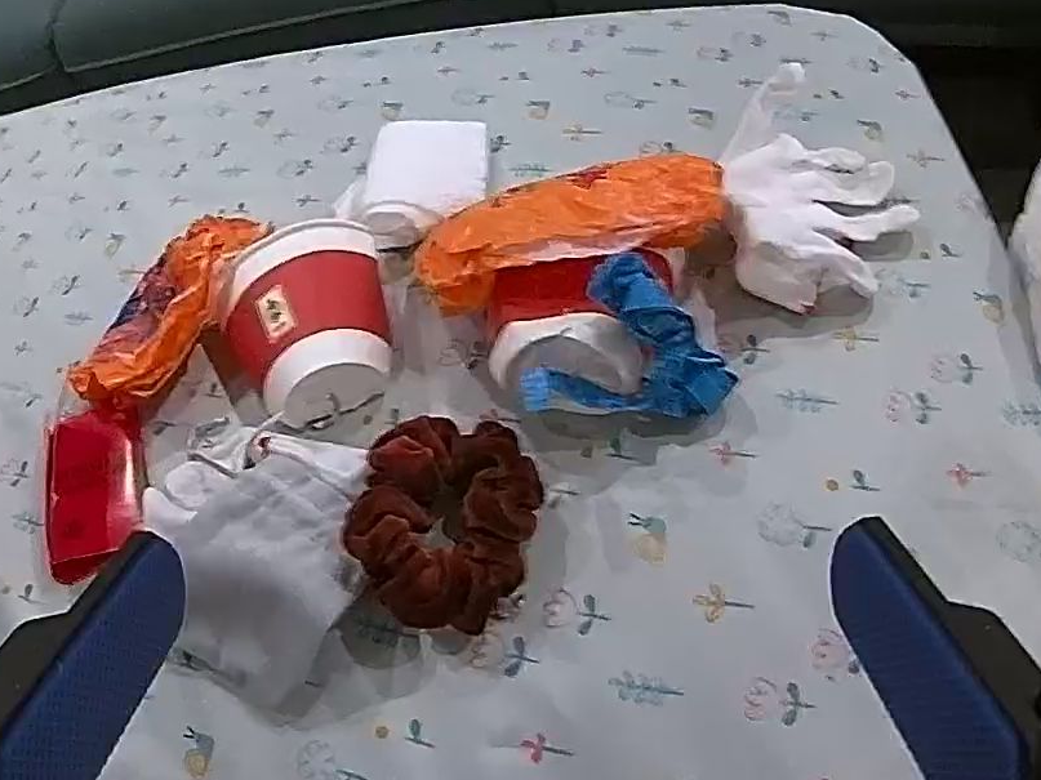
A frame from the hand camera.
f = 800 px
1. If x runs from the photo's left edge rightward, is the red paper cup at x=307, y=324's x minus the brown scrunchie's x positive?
no
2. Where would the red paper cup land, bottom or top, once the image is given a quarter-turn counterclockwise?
bottom
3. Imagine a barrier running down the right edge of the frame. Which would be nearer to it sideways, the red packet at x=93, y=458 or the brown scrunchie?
the brown scrunchie
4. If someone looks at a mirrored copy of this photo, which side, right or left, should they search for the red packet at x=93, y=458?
right
